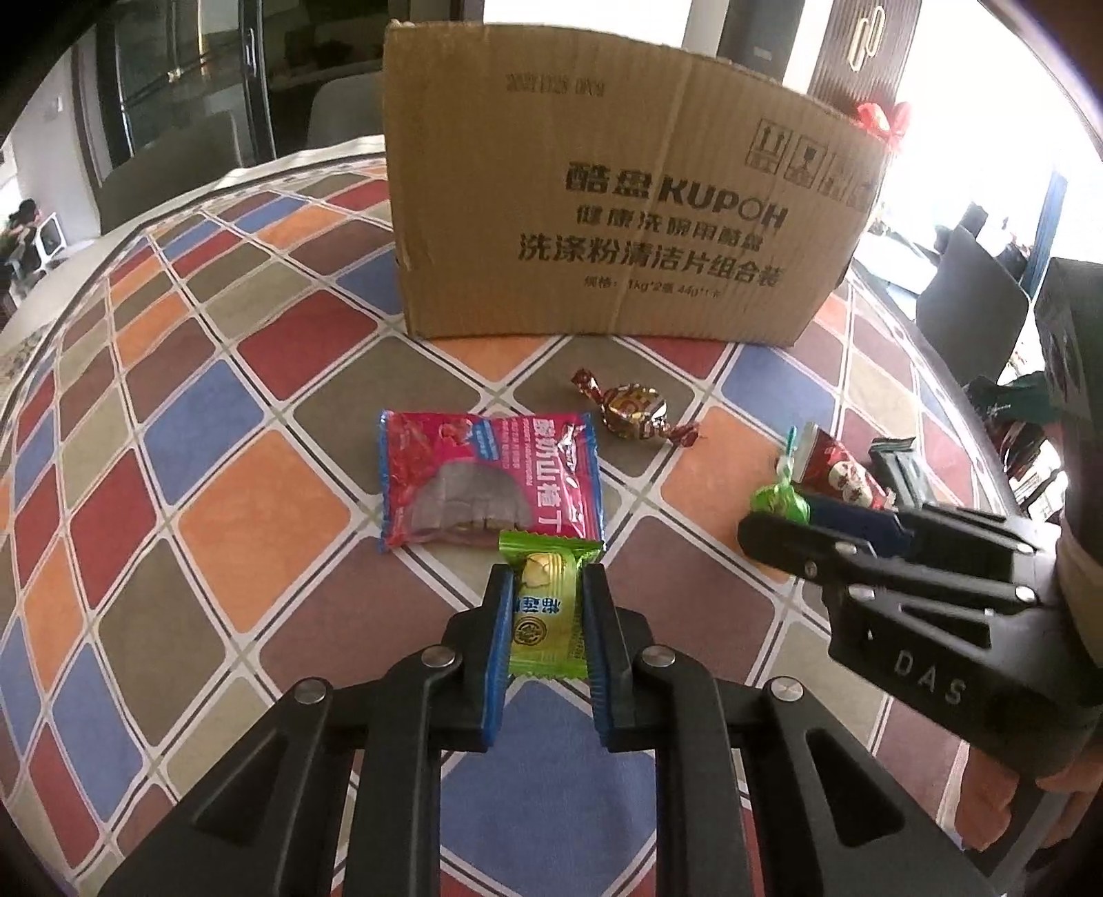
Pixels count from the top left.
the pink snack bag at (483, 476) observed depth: 0.145 m
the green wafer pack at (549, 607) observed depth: 0.110 m
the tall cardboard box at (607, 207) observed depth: 0.143 m
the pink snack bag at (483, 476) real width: 0.046 m
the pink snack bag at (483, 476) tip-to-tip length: 0.079 m
